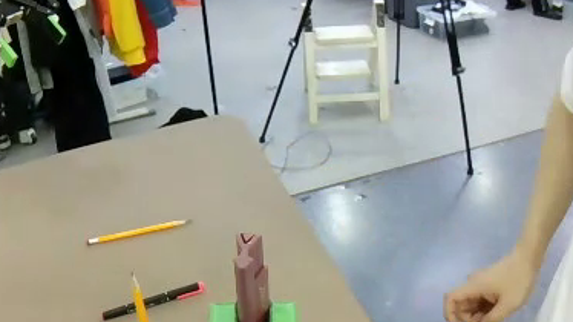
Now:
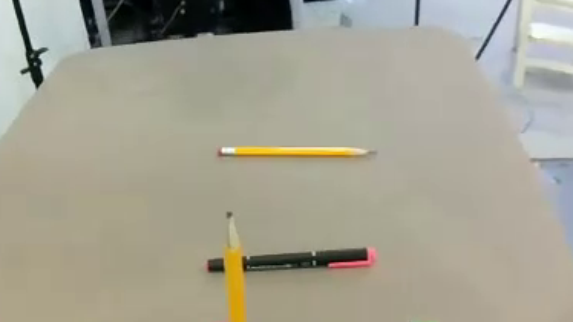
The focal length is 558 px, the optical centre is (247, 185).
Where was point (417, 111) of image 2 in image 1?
[214, 185]
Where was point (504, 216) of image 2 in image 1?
[281, 244]
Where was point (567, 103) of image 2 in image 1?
[361, 126]
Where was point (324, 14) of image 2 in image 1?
[130, 92]
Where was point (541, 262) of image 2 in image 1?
[309, 267]
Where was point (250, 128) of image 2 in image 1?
[103, 222]
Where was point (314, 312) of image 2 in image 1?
out of view
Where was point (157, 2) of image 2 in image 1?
out of view
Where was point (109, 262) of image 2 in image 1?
out of view
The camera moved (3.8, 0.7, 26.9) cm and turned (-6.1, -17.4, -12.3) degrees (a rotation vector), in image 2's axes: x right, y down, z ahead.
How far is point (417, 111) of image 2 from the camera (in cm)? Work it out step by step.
Match in image 1: (214, 185)
Lens distortion: too large to triangulate
Depth by eye ≈ 60.0 cm
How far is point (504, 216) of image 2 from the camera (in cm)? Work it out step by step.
Match in image 1: (281, 244)
Lens distortion: too large to triangulate
Depth by eye ≈ 45.4 cm
